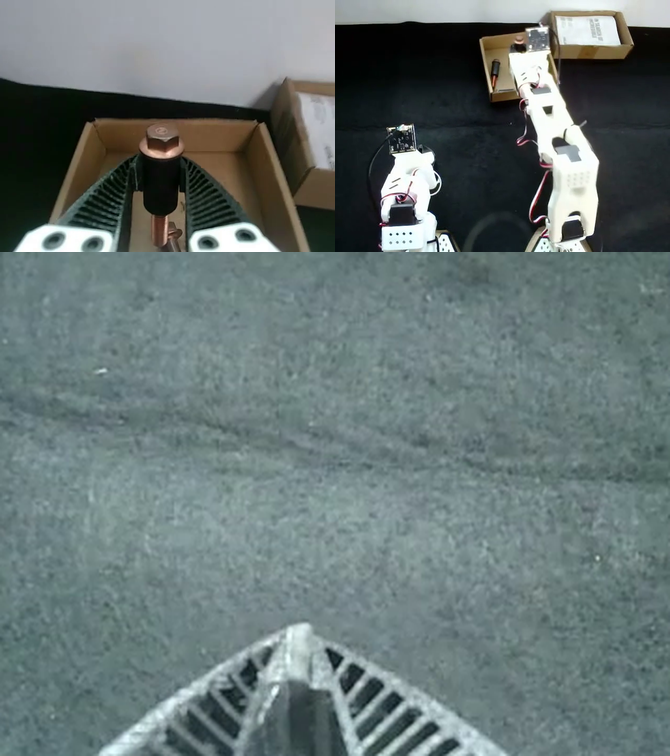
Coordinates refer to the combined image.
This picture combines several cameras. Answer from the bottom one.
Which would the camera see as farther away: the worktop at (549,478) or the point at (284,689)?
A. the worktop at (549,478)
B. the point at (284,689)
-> A.
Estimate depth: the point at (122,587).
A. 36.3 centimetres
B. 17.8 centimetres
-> B.
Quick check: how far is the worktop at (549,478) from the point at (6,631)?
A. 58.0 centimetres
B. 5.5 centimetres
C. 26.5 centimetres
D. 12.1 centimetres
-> D.
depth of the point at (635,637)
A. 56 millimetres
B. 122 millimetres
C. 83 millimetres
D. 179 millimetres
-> D.
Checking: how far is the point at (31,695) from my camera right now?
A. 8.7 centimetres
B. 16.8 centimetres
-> B.
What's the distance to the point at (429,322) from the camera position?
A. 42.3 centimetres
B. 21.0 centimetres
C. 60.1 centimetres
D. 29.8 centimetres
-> B.
